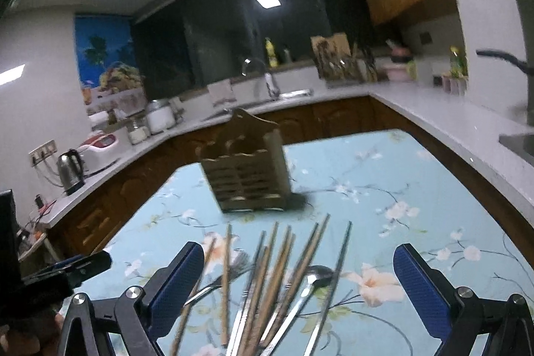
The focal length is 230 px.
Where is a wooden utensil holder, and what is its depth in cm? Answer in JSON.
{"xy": [244, 164], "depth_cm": 38.0}
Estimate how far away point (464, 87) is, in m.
0.729
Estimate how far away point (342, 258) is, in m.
0.278
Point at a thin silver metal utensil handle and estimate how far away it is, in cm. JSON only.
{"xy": [314, 339], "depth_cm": 18.6}
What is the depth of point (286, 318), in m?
0.215
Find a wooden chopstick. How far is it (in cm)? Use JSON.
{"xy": [172, 347], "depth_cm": 18.2}
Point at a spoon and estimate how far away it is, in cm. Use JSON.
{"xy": [318, 276], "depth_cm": 26.1}
